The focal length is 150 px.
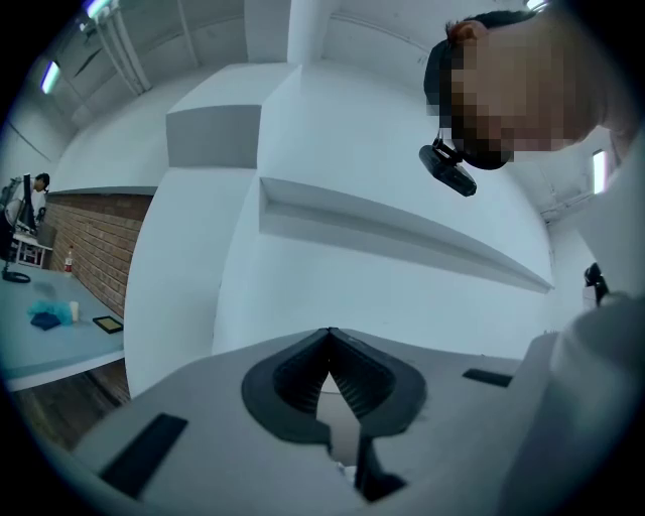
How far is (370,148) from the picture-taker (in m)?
0.33

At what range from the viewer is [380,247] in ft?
1.06

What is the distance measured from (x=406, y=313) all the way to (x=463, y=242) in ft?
0.85

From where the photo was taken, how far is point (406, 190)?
1.078ft

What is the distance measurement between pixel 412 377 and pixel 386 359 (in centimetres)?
1.5

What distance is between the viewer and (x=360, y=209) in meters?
0.32

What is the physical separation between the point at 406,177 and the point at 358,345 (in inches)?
15.79

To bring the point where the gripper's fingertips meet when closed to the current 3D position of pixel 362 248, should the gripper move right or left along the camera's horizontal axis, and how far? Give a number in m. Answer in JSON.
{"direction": "right", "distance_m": 0.076}

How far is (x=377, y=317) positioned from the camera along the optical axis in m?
0.32

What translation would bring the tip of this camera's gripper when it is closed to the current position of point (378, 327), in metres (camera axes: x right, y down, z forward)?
(0.116, 0.105, 0.206)

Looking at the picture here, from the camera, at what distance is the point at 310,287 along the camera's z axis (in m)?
0.32

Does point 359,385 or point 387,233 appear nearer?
point 359,385

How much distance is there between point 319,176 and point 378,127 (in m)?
0.24

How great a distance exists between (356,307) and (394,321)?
102mm

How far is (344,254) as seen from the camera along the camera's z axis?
32.0 centimetres

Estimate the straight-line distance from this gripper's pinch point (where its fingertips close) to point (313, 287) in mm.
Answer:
208

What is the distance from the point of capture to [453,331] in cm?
32.6

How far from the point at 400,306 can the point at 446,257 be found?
181 mm

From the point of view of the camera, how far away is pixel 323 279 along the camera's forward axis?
1.039 feet

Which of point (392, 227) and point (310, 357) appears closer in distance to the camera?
point (310, 357)

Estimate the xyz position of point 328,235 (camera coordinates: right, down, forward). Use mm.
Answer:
(9, -46, 319)

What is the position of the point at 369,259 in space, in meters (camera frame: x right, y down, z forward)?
(0.099, 0.006, 0.322)

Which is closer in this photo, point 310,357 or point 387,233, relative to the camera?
point 310,357

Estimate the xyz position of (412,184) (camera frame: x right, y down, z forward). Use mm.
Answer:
(223, -181, 330)

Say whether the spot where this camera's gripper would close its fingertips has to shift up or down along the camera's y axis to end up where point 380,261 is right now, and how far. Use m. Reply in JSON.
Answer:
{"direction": "up", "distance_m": 0.043}
